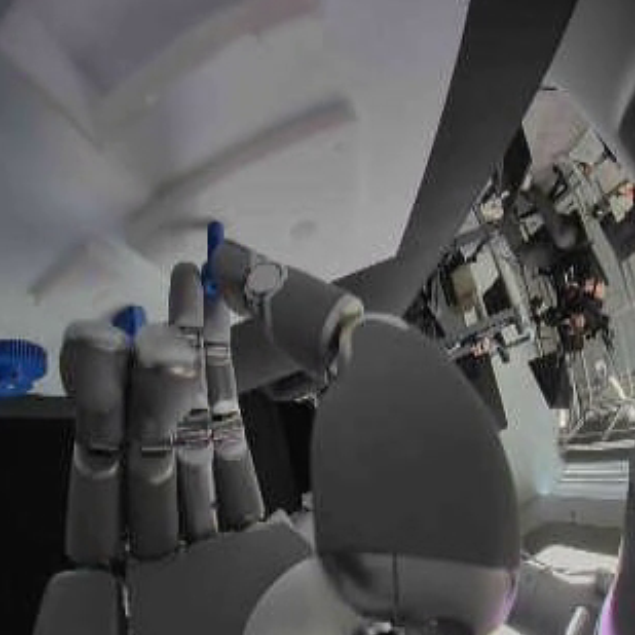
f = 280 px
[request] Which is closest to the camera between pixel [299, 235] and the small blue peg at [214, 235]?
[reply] small blue peg at [214, 235]
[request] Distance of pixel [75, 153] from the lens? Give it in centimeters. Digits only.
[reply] 6.5
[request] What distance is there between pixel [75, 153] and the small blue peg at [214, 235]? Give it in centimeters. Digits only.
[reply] 6.6
